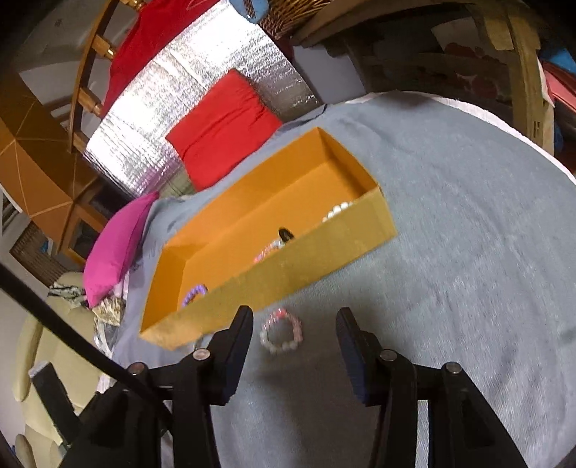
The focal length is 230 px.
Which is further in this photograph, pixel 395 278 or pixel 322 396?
pixel 395 278

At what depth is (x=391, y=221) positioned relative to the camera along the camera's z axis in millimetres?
185

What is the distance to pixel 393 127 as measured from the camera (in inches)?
11.97

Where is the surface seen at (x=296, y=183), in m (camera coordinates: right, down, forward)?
(0.013, -0.082, 0.361)

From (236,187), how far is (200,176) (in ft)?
1.67

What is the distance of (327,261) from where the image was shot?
204mm

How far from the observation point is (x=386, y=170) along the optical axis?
0.840ft

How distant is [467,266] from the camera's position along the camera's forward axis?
139 millimetres

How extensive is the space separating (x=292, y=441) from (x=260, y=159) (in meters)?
0.58

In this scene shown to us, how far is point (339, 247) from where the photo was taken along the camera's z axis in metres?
0.20

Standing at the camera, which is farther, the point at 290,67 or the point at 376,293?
the point at 290,67

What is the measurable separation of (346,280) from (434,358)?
10.8 cm

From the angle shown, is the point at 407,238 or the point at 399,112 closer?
the point at 407,238

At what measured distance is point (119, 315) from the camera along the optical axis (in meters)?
0.62

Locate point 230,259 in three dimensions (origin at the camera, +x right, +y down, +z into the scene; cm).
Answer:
(-8.9, 3.9, 34.1)

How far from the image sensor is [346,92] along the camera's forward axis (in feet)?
2.83

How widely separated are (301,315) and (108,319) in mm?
840
